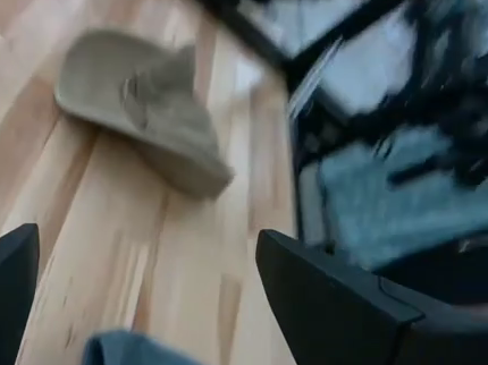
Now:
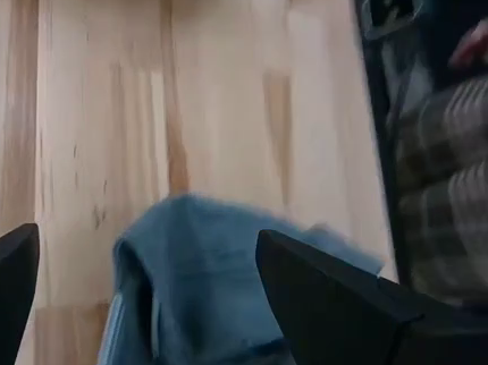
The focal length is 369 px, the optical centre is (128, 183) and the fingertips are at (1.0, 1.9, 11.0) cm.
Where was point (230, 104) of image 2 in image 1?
[192, 288]
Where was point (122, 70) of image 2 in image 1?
[122, 236]
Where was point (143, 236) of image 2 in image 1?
[109, 343]
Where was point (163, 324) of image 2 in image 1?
out of view
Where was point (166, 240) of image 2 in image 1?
[119, 363]
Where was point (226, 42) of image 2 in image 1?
[199, 244]
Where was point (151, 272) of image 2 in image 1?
out of view
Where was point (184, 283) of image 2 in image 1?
out of view
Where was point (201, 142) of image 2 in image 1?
[163, 308]
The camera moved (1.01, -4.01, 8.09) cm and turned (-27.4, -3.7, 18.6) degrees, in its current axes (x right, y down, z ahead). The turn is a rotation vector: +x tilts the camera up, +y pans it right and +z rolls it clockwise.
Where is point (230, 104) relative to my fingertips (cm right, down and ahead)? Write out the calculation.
Match in image 1: (192, 288)
Lens distortion: small
Corrected for the turn = (192, 288) rotated by (27.4, 3.7, -18.6) degrees = (218, 81)
Parallax in y = 81 - 104 = -23 px
Pixels from centre = 81 - 183 = -102 px
Depth = (focal length * move down - pixels from centre * move ahead) / parallax = (369 * (-4.01) - (-102) * 8.09) / (-23) = (-1479.69 - (-825.18)) / (-23) = -654.51 / (-23) = 28.5 cm
Right of the camera = (x - centre x) * depth / focal length = (230 - 128) * 28.5 / 369 = 7.9 cm
Down from the camera = (y - centre y) * depth / focal length = (104 - 183) * 28.5 / 369 = -6.1 cm
Offset = (right, down, depth) - fingertips = (7.9, -6.1, 28.5) - (1.0, 1.9, 11.0) = (6.9, -8.0, 17.5) cm
Between the fingers? no
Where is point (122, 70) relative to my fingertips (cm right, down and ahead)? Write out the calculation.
Match in image 1: (122, 236)
Lens distortion: small, but there's too little parallax to triangulate reliably
Estimated depth ~ 25.5 cm
Right of the camera = (x - centre x) * depth / focal length = (122 - 128) * 25.5 / 369 = -0.4 cm
Down from the camera = (y - centre y) * depth / focal length = (70 - 183) * 25.5 / 369 = -7.8 cm
Offset = (right, down, depth) - fingertips = (-0.4, -7.8, 25.5) - (1.0, 1.9, 11.0) = (-1.4, -9.7, 14.5) cm
Between the fingers? no
